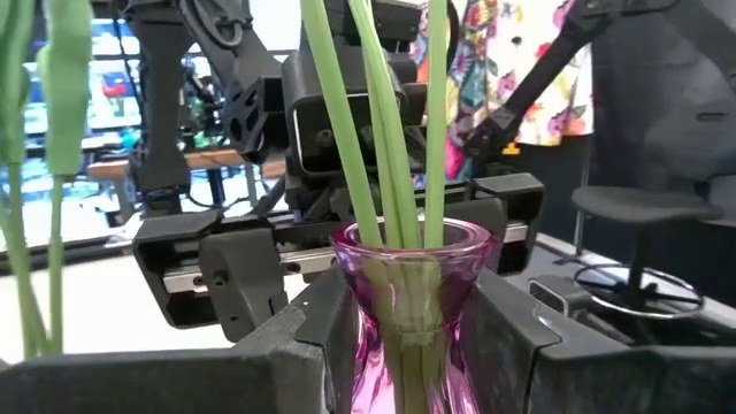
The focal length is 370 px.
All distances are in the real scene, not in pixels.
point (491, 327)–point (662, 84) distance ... 210.5cm.
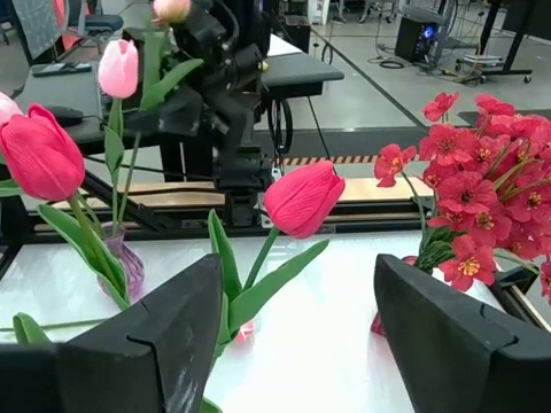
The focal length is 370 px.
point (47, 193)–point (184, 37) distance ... 24.5cm.
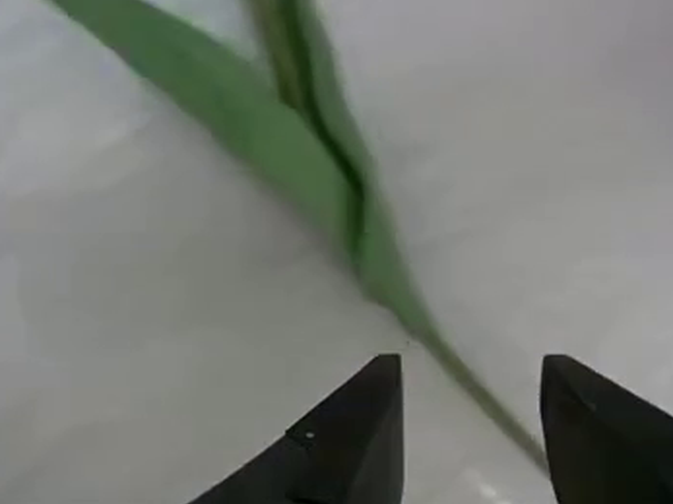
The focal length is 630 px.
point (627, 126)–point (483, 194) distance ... 5.1cm.
